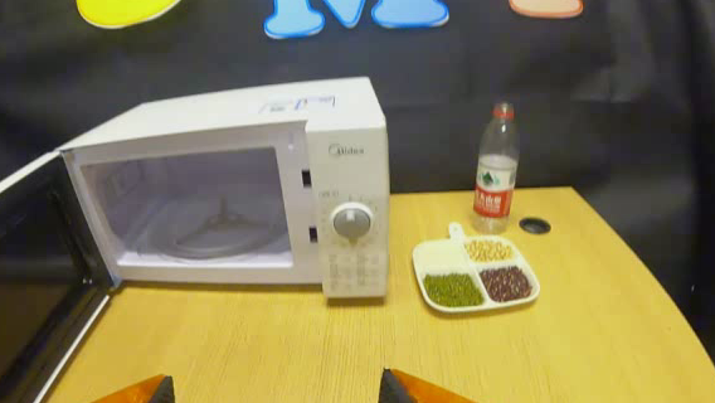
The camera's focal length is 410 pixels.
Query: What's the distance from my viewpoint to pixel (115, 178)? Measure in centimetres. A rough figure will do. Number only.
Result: 50
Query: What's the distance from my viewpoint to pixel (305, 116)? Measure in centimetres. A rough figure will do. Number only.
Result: 42
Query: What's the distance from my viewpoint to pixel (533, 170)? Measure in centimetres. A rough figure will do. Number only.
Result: 80
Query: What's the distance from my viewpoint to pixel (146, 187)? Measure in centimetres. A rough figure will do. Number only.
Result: 60
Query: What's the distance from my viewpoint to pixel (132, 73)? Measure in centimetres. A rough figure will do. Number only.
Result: 69
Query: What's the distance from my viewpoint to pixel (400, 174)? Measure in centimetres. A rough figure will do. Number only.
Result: 81
